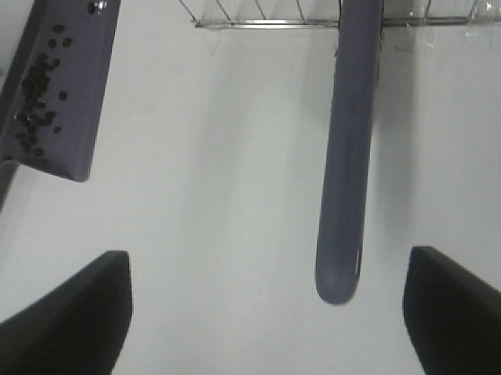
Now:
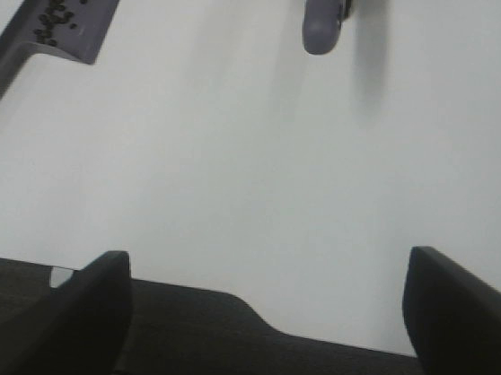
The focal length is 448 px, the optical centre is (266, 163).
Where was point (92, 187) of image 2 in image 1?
hidden
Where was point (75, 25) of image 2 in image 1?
[60, 129]
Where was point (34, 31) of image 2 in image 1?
[16, 136]
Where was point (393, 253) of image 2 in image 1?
out of view
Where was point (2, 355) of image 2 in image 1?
on the gripper
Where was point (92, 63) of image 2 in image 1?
[85, 180]
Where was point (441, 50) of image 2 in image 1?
[478, 183]
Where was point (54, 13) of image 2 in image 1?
[33, 111]
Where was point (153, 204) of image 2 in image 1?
[170, 354]
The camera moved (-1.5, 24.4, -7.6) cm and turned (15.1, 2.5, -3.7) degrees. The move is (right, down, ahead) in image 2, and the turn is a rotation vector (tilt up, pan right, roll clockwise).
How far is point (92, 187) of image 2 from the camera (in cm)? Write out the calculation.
Match in image 1: hidden, so can't triangulate
Depth: about 46.4 cm
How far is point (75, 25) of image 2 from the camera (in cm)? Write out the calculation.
Match in image 1: (60, 129)
Lens distortion: small
Without the rotation = (60, 129) rotated by (-15.1, -2.5, 3.7) degrees = (32, 234)
Shift in y = 234 - 25 = 209 px
Pixels from centre = 234 - 163 = 71 px
Depth = (focal length * move down - pixels from centre * move ahead) / shift = (448 * 24.4 - 71 * (-7.6)) / 209 = (10931.2 - (-539.6)) / 209 = 11470.8 / 209 = 54.9 cm
